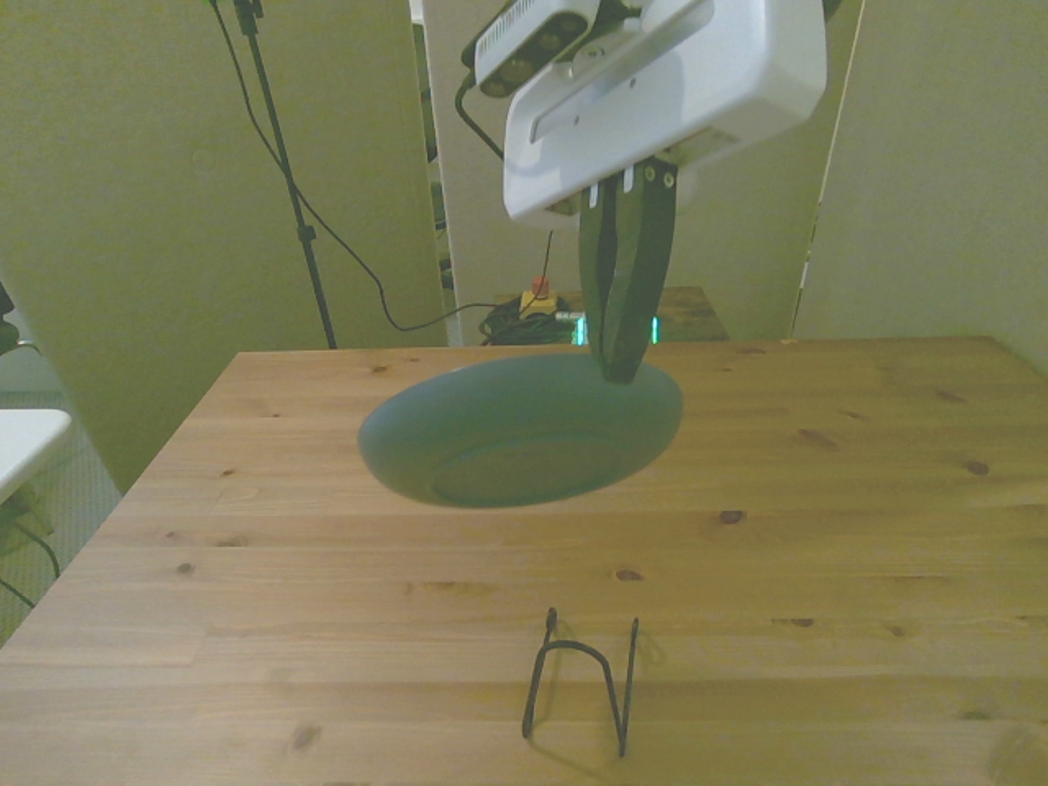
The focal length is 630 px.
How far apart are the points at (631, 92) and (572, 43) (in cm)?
6.4
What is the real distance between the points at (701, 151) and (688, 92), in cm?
3.7
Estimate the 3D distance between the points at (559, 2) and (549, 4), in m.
0.02
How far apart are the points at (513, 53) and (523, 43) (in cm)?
1.1
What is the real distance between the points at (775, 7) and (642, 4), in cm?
8.5
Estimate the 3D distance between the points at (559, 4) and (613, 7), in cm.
2.7
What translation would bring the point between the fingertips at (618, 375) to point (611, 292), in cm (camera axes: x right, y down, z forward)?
-0.4, -4.0, -0.9
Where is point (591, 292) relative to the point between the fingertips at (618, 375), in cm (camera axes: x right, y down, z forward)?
-1.2, -4.2, 0.5
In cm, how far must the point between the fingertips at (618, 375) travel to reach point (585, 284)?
5.0
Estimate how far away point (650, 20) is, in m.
0.28
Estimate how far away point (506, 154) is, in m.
0.39
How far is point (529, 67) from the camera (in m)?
0.35
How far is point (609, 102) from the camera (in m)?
0.30
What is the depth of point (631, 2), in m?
0.29
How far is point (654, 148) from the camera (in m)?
0.28
